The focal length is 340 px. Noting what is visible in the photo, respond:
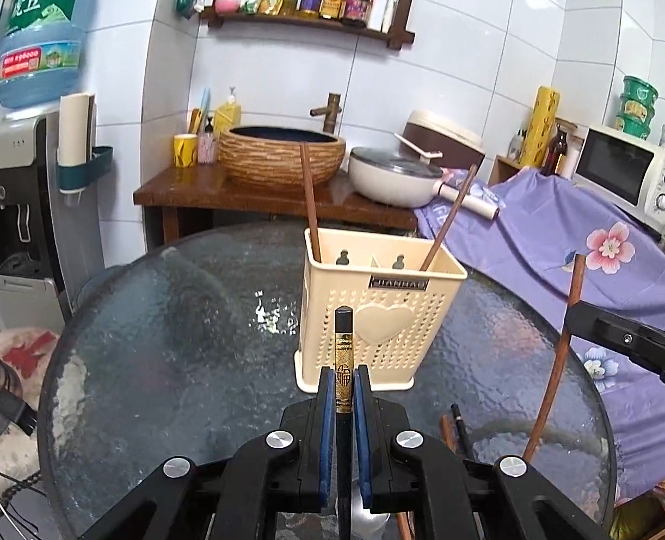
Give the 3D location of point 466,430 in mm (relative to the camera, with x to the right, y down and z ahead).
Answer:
(142, 171, 306)

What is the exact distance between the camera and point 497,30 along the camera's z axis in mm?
994

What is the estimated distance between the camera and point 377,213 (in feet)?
2.907

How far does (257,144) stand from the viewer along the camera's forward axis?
2.622 feet

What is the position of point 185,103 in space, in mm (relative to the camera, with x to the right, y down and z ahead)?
(-542, -618, 1037)

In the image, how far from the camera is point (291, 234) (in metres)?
0.676

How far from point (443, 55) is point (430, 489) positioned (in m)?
1.406

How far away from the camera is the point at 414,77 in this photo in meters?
1.109

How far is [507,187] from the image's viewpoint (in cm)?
108.8

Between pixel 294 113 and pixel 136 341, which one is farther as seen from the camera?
pixel 294 113

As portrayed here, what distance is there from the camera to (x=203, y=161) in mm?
1066

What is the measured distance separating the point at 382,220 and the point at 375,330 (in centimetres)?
63.3

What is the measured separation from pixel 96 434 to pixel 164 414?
0.252 ft

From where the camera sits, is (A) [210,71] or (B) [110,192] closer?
(B) [110,192]

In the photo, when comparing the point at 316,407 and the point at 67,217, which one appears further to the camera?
the point at 67,217

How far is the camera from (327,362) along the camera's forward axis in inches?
12.56

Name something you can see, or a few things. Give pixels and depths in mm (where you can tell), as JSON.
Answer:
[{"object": "white pan", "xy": [395, 174], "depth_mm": 849}, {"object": "woven basin", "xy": [281, 157], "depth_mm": 819}, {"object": "round glass table", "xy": [172, 337]}, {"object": "purple flowered cloth", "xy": [591, 250], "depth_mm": 732}, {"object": "water dispenser", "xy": [14, 206]}, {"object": "gold band", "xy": [344, 359]}]

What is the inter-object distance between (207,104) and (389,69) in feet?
2.264
